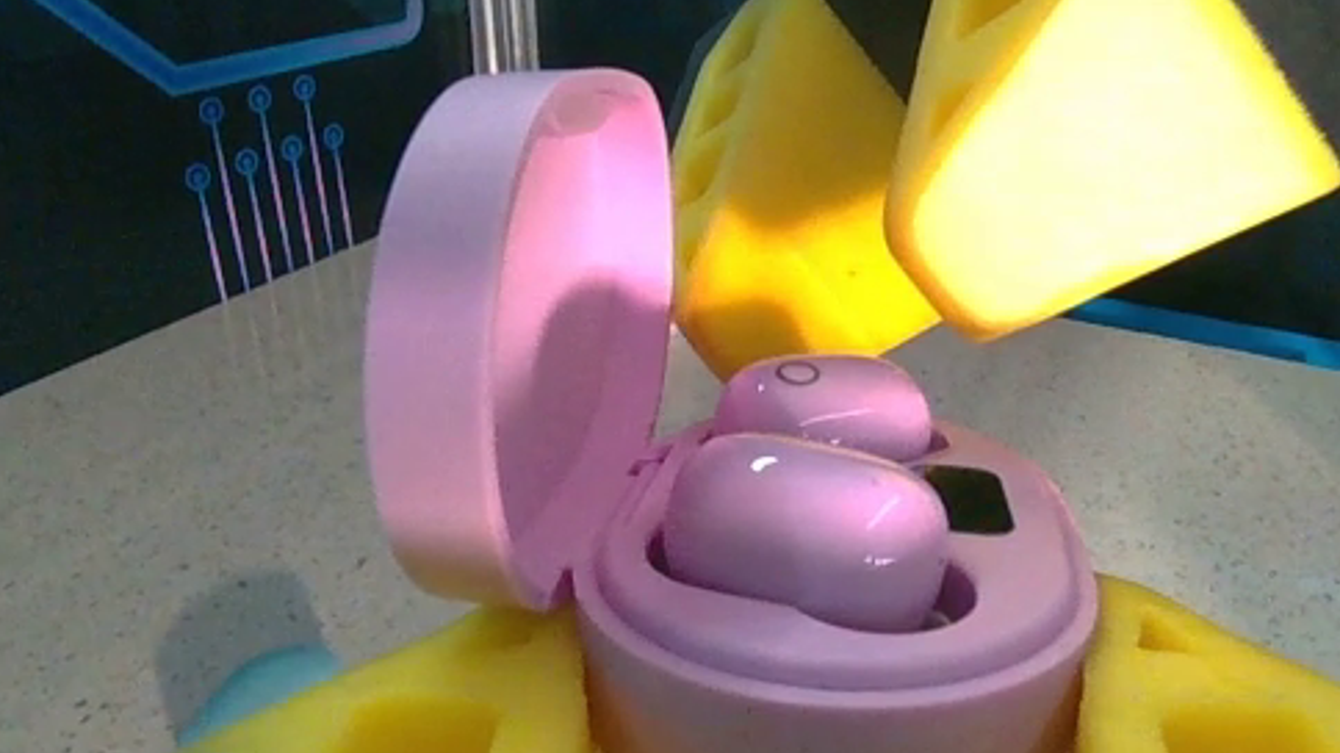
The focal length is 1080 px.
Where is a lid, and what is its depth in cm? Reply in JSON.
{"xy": [527, 300], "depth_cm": 9.1}
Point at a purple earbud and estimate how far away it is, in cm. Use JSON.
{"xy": [823, 530], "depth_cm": 7.1}
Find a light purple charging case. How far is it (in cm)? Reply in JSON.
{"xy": [804, 746], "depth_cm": 6.5}
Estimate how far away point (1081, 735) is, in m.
0.074
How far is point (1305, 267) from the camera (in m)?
0.712
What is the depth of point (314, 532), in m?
0.483
